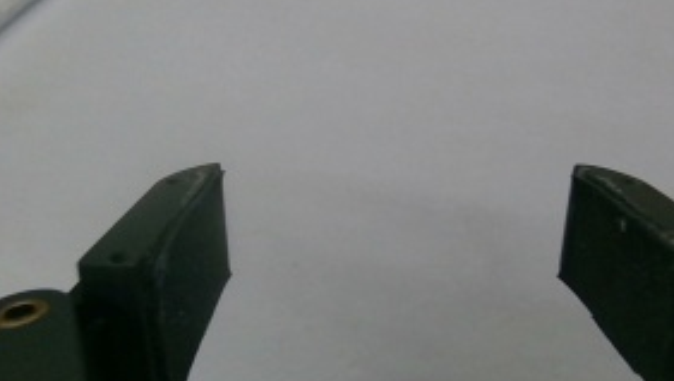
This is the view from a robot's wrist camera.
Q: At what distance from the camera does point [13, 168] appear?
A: about 19.7 cm
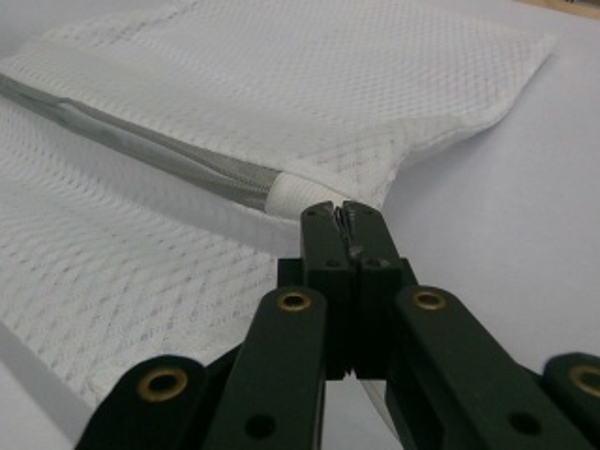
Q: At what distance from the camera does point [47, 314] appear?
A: about 15.8 cm
